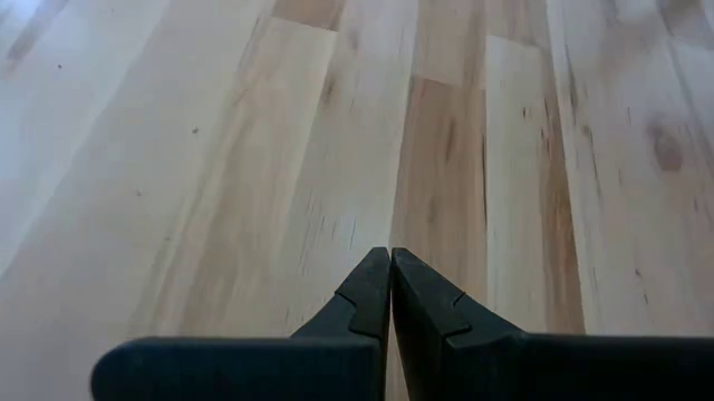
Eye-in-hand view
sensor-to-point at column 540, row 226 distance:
16.9cm
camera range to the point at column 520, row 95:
20.4cm
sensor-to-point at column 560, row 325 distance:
15.0cm
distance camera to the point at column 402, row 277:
8.4cm
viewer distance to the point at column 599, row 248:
16.9cm
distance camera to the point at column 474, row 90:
19.9cm
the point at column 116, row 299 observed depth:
12.8cm
